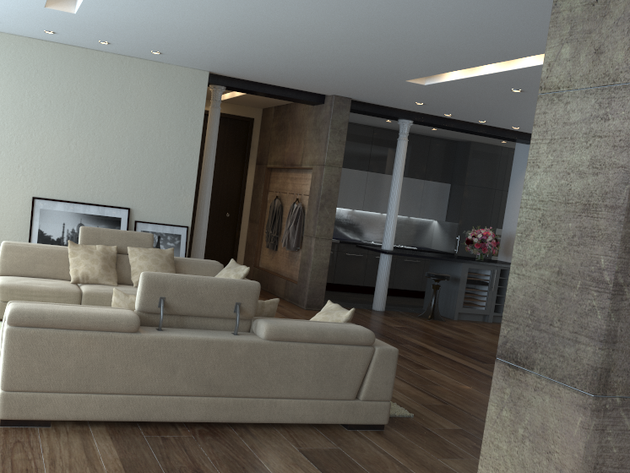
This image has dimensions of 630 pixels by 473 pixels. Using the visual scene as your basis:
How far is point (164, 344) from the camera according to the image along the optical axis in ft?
14.7

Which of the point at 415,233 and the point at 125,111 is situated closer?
the point at 125,111

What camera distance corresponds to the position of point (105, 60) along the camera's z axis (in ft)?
30.0

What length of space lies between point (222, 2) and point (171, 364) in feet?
10.1

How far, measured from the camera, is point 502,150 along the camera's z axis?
14.3 meters

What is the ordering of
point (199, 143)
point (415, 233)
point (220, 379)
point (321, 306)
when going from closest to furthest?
point (220, 379) < point (199, 143) < point (321, 306) < point (415, 233)

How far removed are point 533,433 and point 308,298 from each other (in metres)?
7.90

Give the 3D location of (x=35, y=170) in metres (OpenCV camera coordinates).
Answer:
(-3.37, -0.80, 8.92)

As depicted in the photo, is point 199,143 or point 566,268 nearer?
point 566,268

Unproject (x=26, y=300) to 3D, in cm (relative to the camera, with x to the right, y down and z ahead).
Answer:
(-272, 60, 692)

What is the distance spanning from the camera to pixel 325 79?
30.3 ft

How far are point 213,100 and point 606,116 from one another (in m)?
8.12

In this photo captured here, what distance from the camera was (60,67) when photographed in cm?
893

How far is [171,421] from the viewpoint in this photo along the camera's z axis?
4549 mm

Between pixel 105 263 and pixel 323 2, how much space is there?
356 cm

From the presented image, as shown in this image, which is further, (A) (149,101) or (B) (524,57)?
(A) (149,101)

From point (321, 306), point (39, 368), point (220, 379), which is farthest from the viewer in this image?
point (321, 306)

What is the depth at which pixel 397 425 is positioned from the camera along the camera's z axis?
17.6ft

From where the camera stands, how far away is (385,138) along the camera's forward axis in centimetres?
1379

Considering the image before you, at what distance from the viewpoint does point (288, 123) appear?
38.9 ft

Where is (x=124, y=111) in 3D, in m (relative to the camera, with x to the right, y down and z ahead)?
(-2.37, -1.55, 9.28)

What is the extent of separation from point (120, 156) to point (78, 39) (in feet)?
4.93

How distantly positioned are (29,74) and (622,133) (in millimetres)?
7858
